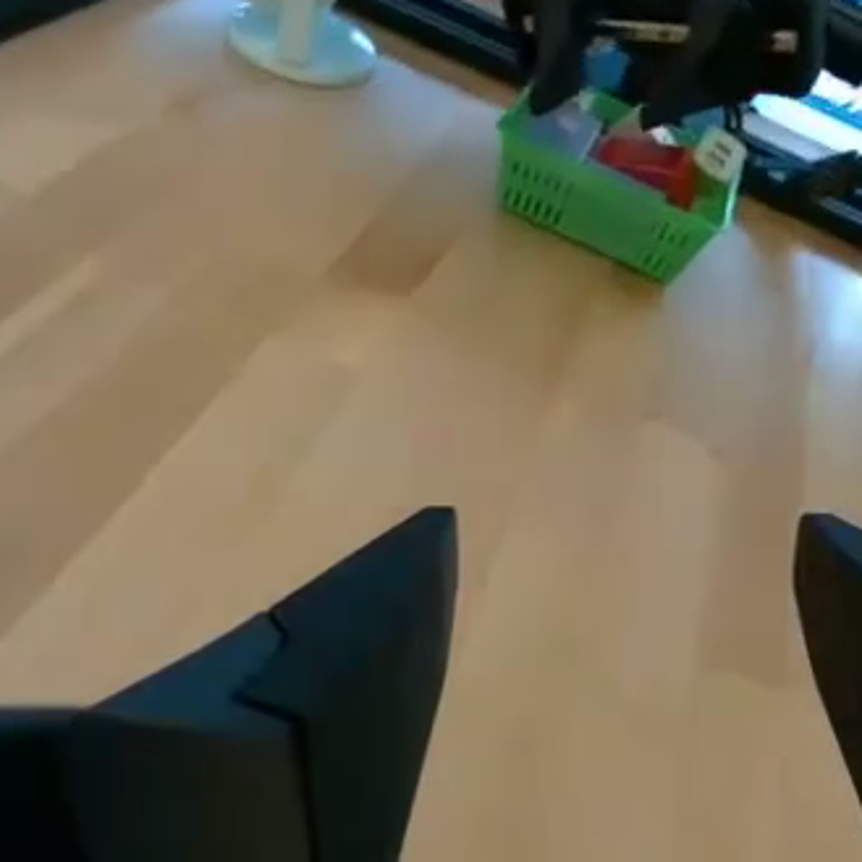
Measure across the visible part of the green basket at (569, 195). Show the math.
True size ~ 14.0 cm
Edge pixels: (501, 154), (711, 236)
Size in pixels = sqrt((711 - 501)**2 + (236 - 154)**2) = 225 px
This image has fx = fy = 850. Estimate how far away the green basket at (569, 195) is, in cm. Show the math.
Distance from the camera = focal length * true size / size in pixels = 850 * 14.0 / 225 = 52.9 cm
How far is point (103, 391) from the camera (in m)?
0.355
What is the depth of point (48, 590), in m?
0.291
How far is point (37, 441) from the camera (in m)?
0.328
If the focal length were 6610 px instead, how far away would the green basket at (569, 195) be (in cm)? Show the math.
Distance from the camera = focal length * true size / size in pixels = 6610 * 14.0 / 225 = 411.3 cm
